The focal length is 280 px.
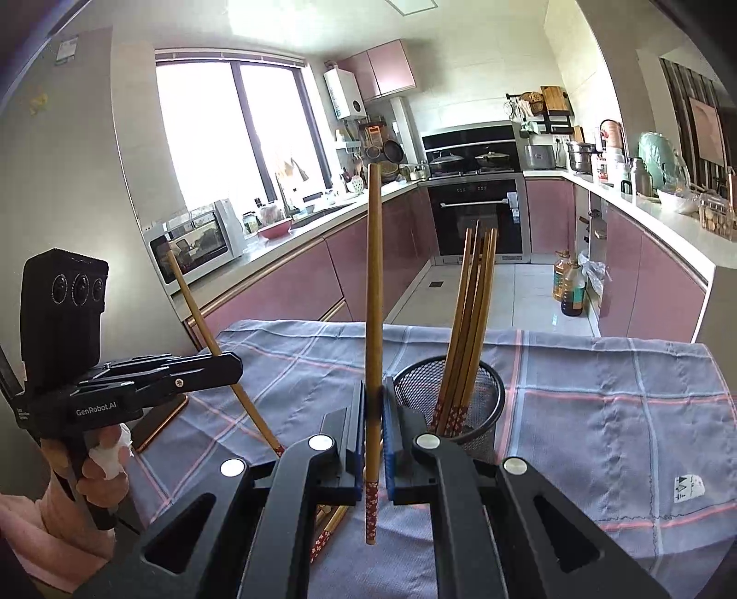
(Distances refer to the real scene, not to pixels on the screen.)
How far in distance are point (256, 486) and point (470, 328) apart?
0.183 meters

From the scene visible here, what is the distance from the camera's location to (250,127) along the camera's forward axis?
4.907ft

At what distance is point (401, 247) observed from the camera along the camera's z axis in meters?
1.997

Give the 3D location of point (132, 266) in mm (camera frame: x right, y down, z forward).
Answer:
(-550, -121, 474)

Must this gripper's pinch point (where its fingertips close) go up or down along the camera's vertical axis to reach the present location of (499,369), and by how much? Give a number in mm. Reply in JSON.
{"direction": "down", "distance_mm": 24}

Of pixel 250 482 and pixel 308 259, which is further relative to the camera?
pixel 308 259

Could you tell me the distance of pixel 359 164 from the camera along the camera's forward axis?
7.503 ft

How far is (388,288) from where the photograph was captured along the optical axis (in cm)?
180.5

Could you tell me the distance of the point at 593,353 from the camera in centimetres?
27.2

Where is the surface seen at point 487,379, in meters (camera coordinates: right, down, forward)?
(0.090, 0.046, 0.201)

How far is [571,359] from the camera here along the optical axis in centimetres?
27.9

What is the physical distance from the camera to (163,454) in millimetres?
307

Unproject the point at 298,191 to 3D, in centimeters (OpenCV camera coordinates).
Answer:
(-48.4, -85.9, 173.0)

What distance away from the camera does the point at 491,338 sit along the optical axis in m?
0.351

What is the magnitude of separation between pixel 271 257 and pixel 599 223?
1.645 m

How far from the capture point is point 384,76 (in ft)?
6.286

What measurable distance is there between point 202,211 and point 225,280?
0.303 m

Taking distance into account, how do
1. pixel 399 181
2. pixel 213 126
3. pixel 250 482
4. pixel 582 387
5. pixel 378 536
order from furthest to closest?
pixel 399 181
pixel 213 126
pixel 582 387
pixel 378 536
pixel 250 482

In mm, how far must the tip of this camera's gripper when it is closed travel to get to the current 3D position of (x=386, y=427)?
41

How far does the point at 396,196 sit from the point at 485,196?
738 mm

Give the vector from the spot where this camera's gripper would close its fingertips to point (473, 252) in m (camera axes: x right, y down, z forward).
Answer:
(0.081, -0.090, 0.083)

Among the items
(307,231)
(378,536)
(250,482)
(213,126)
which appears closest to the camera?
(250,482)

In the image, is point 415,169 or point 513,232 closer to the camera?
point 513,232

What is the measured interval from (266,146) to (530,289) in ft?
7.081

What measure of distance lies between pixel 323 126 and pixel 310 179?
519mm

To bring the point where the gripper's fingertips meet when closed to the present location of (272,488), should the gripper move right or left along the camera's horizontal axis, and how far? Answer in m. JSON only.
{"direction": "left", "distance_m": 0.026}

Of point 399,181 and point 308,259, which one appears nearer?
point 308,259
